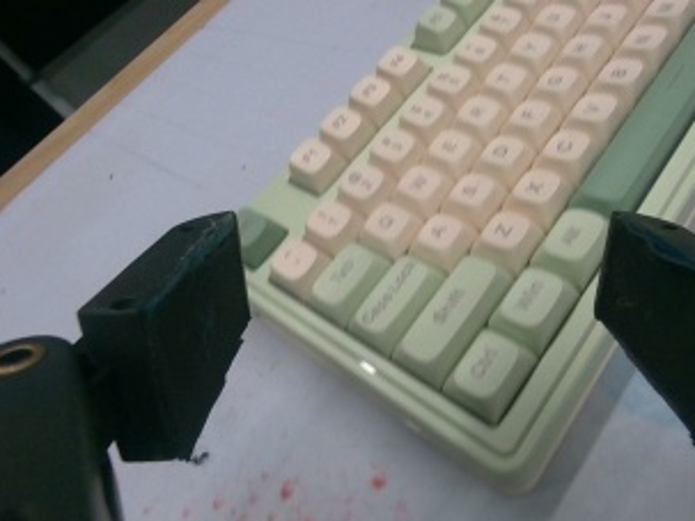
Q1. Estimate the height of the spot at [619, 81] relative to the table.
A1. 3.0cm

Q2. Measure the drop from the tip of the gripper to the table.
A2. 7.0cm

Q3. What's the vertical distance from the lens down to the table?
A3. 15.4cm

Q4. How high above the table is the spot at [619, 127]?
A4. 2.4cm

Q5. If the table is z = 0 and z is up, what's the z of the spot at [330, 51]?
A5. 0.0cm

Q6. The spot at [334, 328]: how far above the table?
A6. 2.5cm

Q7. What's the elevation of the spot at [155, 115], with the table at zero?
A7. 0.0cm

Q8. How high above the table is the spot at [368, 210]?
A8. 3.0cm

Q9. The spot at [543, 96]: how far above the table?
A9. 2.9cm

